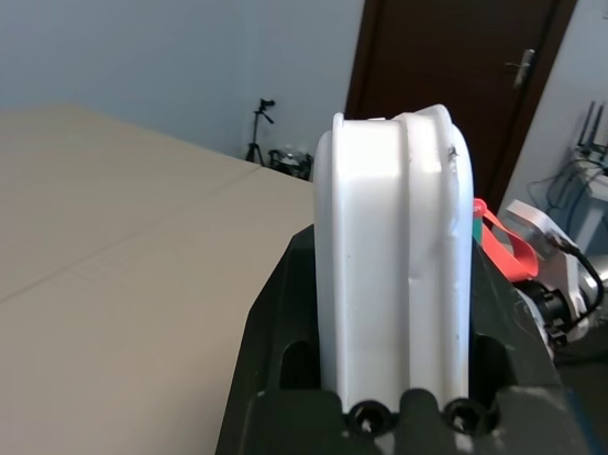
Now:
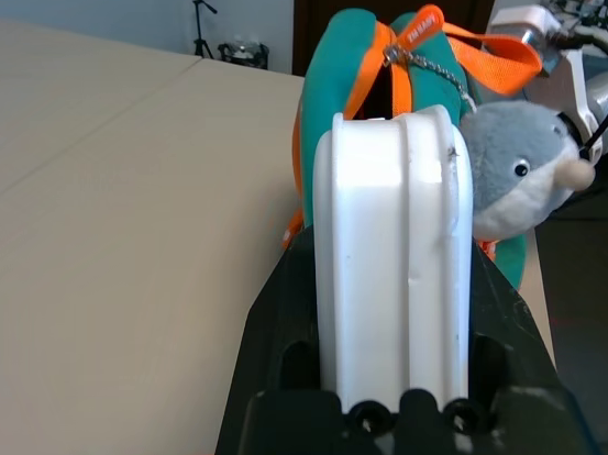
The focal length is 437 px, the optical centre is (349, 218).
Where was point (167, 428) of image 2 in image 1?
out of view
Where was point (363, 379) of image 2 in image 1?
moved
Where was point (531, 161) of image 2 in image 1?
hidden
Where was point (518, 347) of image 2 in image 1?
on the gripper
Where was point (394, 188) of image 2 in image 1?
moved
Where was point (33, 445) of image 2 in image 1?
out of view
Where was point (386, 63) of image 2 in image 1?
hidden
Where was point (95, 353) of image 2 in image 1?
[133, 422]
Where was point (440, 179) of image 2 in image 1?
moved
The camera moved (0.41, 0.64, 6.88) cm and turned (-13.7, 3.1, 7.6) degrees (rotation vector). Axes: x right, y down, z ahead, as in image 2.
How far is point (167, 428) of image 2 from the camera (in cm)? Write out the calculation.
Same point in image 1: out of view, so can't triangulate
Depth by eye ≈ 28.7 cm
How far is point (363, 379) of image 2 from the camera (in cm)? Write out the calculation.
Same point in image 1: it moved, so can't triangulate
Depth by eye ≈ 7.5 cm
